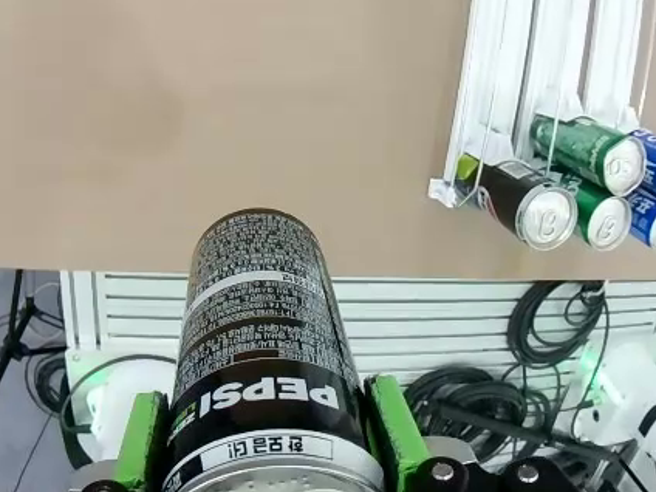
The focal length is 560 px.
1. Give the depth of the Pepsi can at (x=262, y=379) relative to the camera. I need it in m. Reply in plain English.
The z-distance from the camera to the Pepsi can at (x=262, y=379) is 0.127 m.
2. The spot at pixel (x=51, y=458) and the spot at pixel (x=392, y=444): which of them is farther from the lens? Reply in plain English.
Of the spot at pixel (x=51, y=458) and the spot at pixel (x=392, y=444), the more remote from the camera is the spot at pixel (x=51, y=458).
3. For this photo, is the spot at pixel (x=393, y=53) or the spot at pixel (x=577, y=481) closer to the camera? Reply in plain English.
Measured from the camera, the closer of the spot at pixel (x=393, y=53) and the spot at pixel (x=577, y=481) is the spot at pixel (x=393, y=53).
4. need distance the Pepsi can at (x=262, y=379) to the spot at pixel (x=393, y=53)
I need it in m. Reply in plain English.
The Euclidean distance from the Pepsi can at (x=262, y=379) to the spot at pixel (x=393, y=53) measures 0.436 m.
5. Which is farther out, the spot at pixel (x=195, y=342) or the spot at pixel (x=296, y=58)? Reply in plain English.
Between the spot at pixel (x=195, y=342) and the spot at pixel (x=296, y=58), the more distant from the lens is the spot at pixel (x=296, y=58).
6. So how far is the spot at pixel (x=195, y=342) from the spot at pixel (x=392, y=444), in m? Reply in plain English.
The spot at pixel (x=195, y=342) and the spot at pixel (x=392, y=444) sit about 0.061 m from each other.
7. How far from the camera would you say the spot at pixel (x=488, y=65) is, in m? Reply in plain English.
Measured from the camera, the spot at pixel (x=488, y=65) is 0.515 m away.
